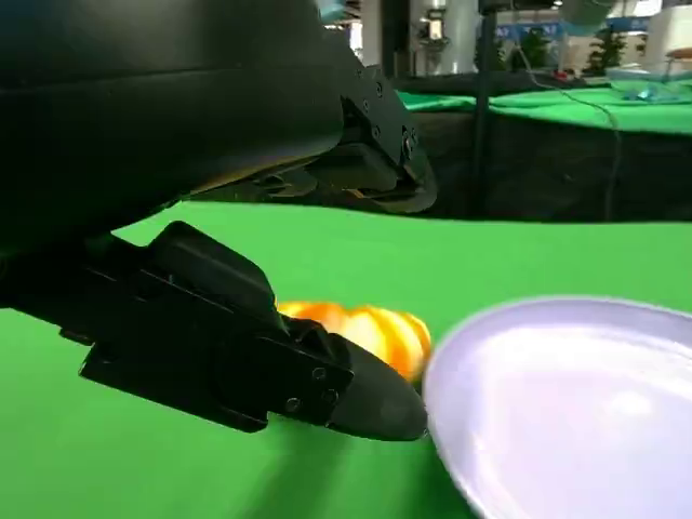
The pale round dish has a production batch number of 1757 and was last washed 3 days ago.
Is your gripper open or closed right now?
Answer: Open
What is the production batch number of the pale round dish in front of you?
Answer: The dish's production batch number is 1757.
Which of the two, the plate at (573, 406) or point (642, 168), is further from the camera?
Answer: point (642, 168)
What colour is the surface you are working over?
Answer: Bright green
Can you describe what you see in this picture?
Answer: A black gripper reaches over a green surface towards a ridged orange-yellow item beside a pale round dish, with green-covered tables and plants in the background.
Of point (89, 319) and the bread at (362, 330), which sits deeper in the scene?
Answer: the bread at (362, 330)
